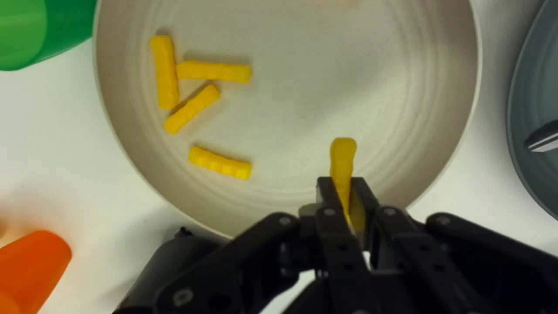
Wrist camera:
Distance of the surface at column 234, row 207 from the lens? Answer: 28.5cm
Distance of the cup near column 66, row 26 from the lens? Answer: 17.8cm
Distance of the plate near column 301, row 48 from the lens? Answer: 22.6cm
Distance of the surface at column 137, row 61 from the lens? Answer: 23.4cm
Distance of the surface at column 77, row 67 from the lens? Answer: 25.7cm
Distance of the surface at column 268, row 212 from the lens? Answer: 28.5cm
